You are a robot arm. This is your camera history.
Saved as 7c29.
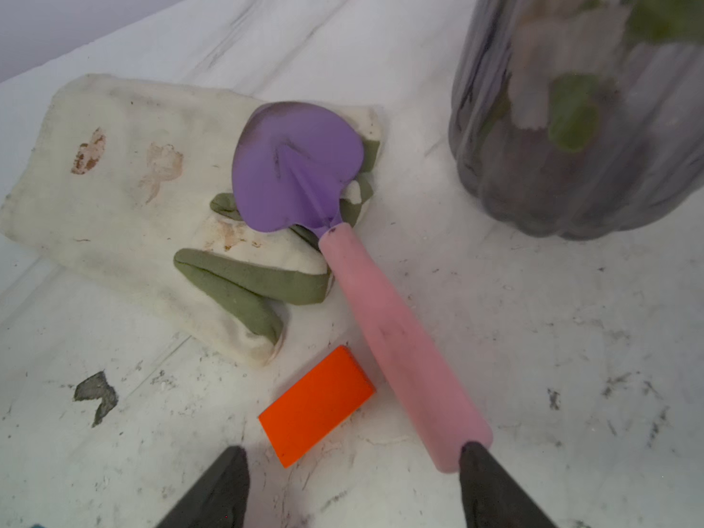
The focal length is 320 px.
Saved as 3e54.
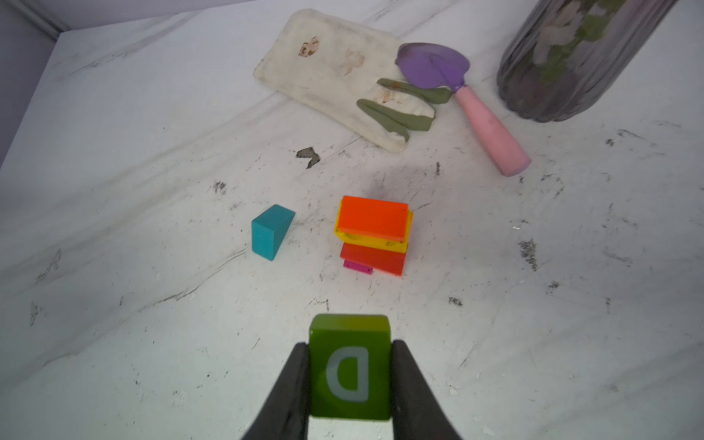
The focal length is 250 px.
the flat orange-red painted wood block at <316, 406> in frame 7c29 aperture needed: 2.5 cm.
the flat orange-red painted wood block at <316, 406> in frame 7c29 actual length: 5.1 cm.
